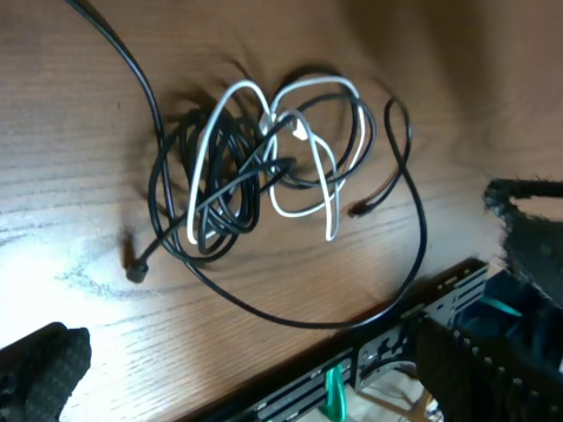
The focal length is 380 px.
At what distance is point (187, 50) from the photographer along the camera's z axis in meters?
0.235

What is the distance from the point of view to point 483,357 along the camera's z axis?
8.1 cm

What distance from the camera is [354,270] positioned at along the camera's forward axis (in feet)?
1.383

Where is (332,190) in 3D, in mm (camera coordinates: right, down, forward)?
(46, -19, 359)

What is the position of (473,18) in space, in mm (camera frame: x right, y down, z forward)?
(204, -205, 420)

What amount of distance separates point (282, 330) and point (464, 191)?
31.8 cm

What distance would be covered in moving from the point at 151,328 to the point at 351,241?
0.704 ft

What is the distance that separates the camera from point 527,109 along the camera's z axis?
0.570 meters

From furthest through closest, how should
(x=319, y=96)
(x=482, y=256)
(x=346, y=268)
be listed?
(x=482, y=256)
(x=346, y=268)
(x=319, y=96)

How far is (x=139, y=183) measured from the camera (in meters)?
0.242

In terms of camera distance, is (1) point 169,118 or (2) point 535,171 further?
(2) point 535,171

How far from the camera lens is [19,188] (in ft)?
0.653

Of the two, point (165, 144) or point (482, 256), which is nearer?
point (165, 144)

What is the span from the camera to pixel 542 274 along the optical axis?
0.167 metres

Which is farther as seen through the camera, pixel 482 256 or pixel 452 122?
pixel 482 256

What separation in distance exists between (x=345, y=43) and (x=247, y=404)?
1.080 feet

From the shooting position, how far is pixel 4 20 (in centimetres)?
17.5

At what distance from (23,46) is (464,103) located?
441mm

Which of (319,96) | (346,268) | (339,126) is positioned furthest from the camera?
(346,268)

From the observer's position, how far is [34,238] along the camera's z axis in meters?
0.211

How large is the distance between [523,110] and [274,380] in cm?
50.2

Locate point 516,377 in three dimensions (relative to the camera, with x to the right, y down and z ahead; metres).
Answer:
(0.042, 0.030, 0.072)

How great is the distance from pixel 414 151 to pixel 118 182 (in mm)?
314
